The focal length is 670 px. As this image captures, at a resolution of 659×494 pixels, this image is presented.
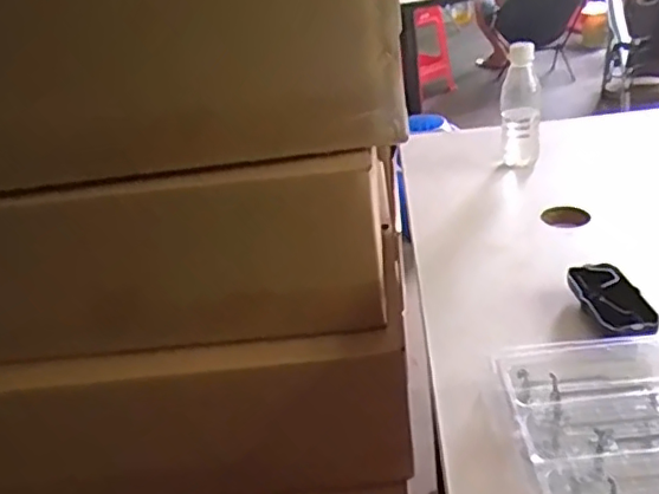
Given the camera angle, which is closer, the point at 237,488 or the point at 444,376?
the point at 444,376

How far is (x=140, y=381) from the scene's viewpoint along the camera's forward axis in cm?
84.7

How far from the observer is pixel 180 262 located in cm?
79.4

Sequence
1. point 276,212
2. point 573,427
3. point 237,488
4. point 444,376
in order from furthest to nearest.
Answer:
point 237,488 > point 276,212 > point 444,376 > point 573,427

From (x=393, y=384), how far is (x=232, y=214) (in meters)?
0.274

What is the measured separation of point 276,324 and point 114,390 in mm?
230

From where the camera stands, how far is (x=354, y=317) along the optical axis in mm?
792

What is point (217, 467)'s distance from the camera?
95.7cm

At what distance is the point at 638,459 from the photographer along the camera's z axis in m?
0.428

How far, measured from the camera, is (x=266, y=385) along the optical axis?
33.03 inches

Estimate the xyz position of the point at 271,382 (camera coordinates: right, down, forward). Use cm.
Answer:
(-7.2, 16.9, 83.6)

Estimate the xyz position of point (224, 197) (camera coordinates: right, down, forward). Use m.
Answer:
(-0.114, -0.053, 0.727)

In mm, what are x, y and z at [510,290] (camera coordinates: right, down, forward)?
(184, 44, 675)

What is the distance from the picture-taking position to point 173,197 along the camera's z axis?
0.723 meters

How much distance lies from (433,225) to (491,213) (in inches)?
3.39

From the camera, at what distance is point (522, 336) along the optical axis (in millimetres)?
608

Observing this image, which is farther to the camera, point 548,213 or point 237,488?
point 237,488

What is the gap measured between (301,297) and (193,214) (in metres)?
0.163

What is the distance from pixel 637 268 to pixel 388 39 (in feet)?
1.194

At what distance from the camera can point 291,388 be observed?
835 mm

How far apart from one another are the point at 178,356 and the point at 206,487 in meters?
0.246

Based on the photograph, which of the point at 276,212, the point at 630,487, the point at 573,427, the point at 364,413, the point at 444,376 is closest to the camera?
the point at 630,487
